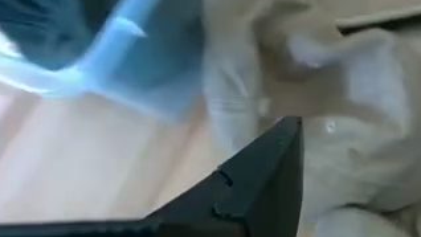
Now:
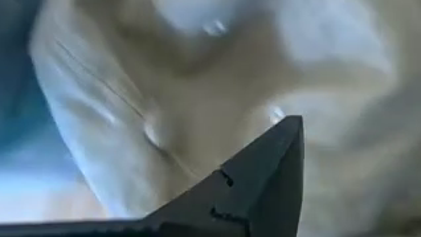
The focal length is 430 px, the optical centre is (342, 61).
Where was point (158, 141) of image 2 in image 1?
[264, 113]
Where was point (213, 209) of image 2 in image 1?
on the gripper
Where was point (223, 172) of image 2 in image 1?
on the gripper
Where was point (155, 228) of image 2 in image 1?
on the gripper
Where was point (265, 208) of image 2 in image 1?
on the gripper
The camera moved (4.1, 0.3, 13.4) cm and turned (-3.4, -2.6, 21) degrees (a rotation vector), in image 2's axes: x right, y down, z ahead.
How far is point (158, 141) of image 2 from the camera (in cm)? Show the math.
In image 1: (264, 113)
Lens distortion: small
With the camera's turn undone = (264, 113) rotated by (3.4, 2.6, -21) degrees = (303, 108)
Parallax in x = 303 - 158 = 145 px
Pixels from centre = 303 - 342 = -39 px
Depth = (focal length * move right - pixels from centre * move ahead) / parallax = (430 * 4.1 - (-39) * 13.4) / 145 = (1763 - (-522.6)) / 145 = 2285.6 / 145 = 15.8 cm
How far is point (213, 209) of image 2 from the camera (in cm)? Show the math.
In image 1: it moves with the camera, so can't triangulate
Depth ~ 6.1 cm
